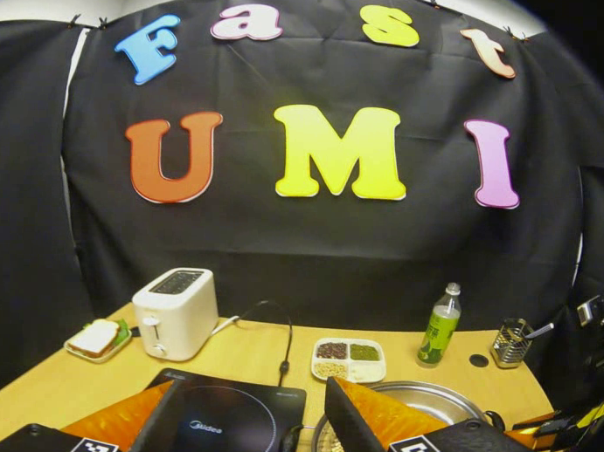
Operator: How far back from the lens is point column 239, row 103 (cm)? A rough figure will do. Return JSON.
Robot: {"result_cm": 68}
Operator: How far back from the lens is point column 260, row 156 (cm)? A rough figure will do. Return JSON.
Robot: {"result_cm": 69}
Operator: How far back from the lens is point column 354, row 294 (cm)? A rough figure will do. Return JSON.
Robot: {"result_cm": 72}
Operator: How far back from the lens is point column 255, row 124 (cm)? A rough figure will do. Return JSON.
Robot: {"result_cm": 68}
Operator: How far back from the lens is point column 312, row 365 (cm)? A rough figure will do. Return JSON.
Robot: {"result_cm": 47}
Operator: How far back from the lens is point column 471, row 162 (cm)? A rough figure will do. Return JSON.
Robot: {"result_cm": 66}
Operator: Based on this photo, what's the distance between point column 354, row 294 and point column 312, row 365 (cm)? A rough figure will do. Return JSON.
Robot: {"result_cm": 30}
